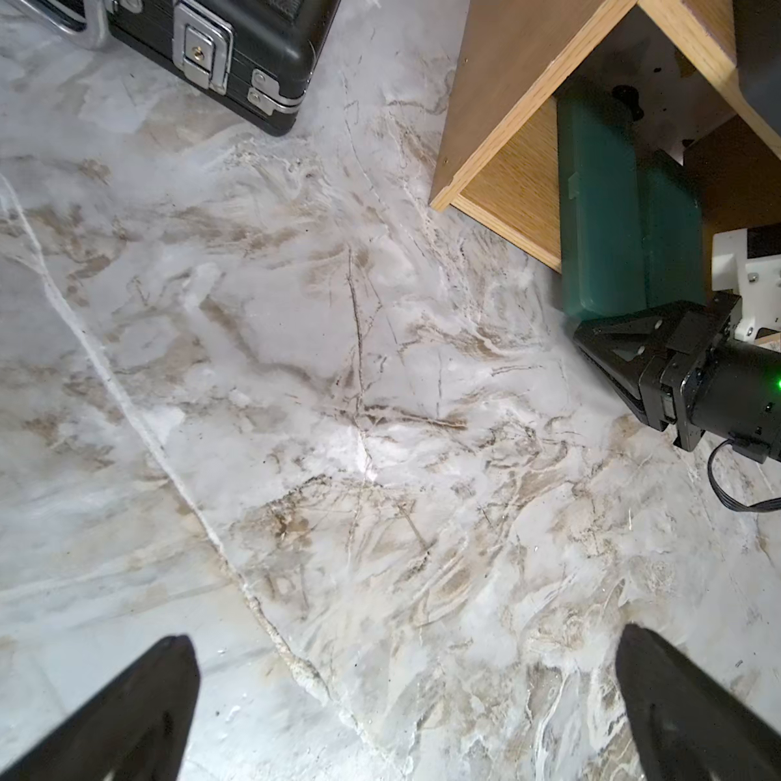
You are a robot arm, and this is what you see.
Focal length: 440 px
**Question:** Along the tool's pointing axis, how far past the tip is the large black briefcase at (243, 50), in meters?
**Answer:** approx. 0.216 m

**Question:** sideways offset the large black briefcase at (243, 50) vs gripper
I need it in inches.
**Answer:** 3.3 in left

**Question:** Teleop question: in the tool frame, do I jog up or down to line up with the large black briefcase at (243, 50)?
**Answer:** up

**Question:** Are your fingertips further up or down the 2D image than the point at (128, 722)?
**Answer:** up

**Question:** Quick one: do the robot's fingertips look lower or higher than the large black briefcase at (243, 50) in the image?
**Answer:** lower

